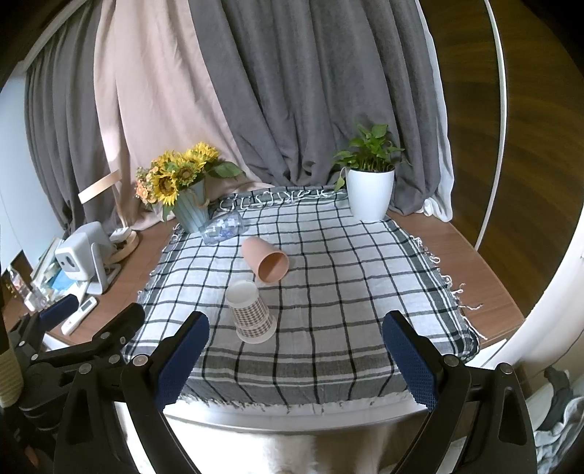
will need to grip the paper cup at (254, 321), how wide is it 5.5 centimetres
